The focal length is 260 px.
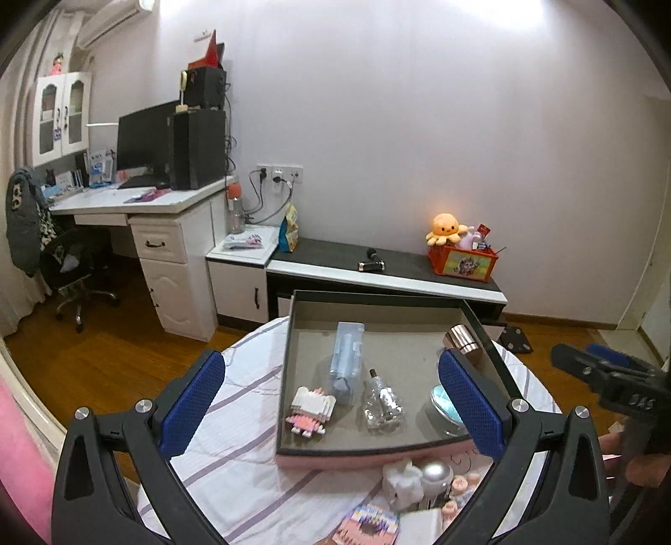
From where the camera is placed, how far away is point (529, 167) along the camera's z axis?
103.7 centimetres

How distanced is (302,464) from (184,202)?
982 millimetres

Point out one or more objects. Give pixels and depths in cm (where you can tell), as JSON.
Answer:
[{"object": "dark-rimmed tray", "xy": [377, 300], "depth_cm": 38.2}, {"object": "copper tin", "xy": [462, 337], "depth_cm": 32.9}, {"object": "clear plastic case", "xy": [347, 350]}, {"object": "low TV cabinet", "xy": [386, 273], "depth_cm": 116.8}, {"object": "glass bottle", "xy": [381, 400]}, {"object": "teal egg-shaped case", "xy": [444, 404]}]

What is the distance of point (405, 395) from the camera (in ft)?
0.954

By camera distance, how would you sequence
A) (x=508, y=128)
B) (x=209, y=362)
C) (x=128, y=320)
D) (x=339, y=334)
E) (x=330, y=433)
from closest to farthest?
(x=209, y=362), (x=330, y=433), (x=339, y=334), (x=508, y=128), (x=128, y=320)

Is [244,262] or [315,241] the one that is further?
[315,241]

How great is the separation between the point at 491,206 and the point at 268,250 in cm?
121.7

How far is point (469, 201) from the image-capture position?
1206 mm

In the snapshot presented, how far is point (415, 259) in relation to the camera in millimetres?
1324

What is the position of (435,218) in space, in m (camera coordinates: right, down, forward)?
(0.529, -0.285, 1.189)

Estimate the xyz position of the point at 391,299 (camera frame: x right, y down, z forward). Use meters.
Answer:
(0.095, 0.036, 0.383)

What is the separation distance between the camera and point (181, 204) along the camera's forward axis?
0.850 meters

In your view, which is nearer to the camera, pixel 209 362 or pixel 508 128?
pixel 209 362

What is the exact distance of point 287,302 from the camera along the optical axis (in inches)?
47.41

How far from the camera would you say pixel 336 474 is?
20.3cm

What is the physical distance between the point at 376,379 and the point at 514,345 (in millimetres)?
1580

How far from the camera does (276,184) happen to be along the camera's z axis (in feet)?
4.176

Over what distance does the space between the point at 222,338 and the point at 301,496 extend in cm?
120.9
